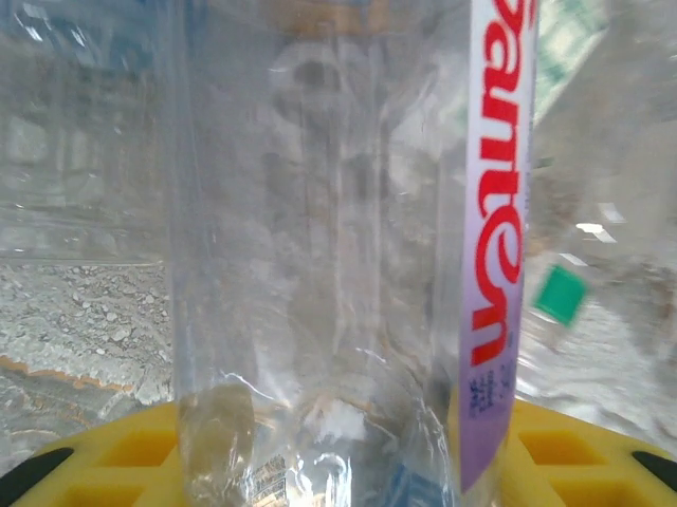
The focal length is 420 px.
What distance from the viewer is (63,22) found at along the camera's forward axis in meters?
0.149

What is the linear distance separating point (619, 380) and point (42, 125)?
0.969ft

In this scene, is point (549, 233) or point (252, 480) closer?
point (252, 480)

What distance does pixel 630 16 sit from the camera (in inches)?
8.90

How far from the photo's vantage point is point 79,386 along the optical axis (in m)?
0.152

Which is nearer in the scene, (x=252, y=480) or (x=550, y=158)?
(x=252, y=480)

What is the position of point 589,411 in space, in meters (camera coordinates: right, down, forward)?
(0.132, 0.085, 0.220)

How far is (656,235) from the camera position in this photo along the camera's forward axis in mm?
233

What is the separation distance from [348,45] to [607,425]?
23.6cm

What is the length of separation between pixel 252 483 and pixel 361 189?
132 millimetres

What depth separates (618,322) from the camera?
0.740ft

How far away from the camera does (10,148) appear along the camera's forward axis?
145 millimetres

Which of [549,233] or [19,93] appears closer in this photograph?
[19,93]

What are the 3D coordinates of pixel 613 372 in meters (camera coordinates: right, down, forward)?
(0.147, 0.065, 0.225)

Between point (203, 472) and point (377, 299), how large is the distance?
4.88 inches

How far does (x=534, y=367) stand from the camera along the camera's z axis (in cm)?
21.0

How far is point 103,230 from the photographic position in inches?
6.05

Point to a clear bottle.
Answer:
(318, 211)
